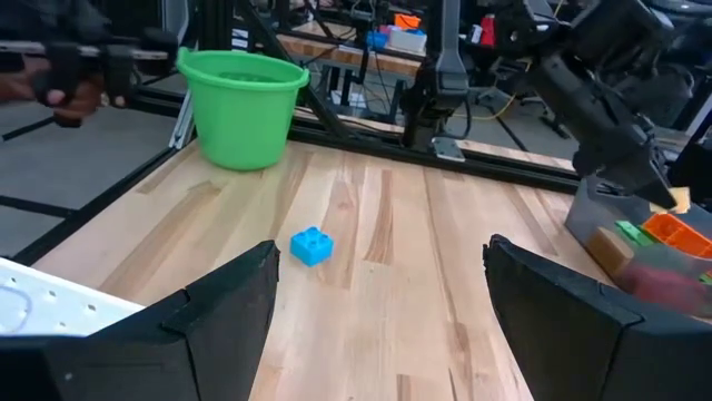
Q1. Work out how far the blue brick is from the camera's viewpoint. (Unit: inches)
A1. 14.3

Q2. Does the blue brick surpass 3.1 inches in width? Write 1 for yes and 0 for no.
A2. 0

